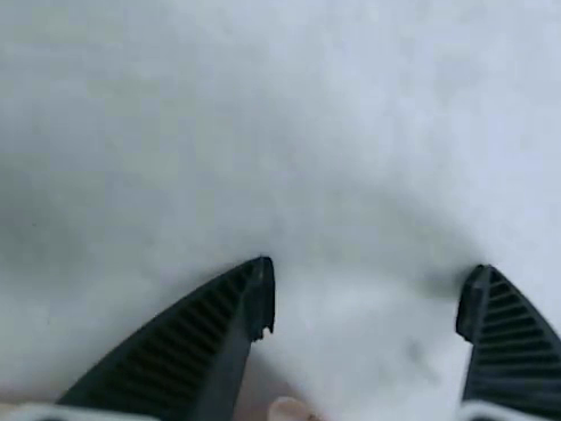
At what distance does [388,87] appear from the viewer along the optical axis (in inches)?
4.56

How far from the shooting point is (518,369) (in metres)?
0.090

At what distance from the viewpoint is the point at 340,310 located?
137mm

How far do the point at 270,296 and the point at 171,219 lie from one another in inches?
1.23

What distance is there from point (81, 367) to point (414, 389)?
92 millimetres

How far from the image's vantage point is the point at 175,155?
123 mm

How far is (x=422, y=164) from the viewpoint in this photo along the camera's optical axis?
12.2cm

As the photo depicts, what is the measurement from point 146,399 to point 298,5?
83 mm

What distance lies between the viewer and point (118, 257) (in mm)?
132

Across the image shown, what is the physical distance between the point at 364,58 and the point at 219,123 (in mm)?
36

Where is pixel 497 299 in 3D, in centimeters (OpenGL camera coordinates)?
(4.6, -1.9, -10.8)

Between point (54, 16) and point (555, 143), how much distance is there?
0.117 m

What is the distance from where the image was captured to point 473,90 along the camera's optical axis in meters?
0.116

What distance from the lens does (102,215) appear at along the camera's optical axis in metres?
0.128

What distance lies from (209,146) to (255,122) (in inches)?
0.49

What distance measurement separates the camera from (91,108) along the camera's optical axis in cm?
11.9

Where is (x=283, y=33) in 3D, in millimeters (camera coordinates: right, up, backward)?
(1, 39, -112)

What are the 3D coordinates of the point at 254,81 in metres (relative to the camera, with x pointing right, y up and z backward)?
(-0.006, 0.029, -0.116)
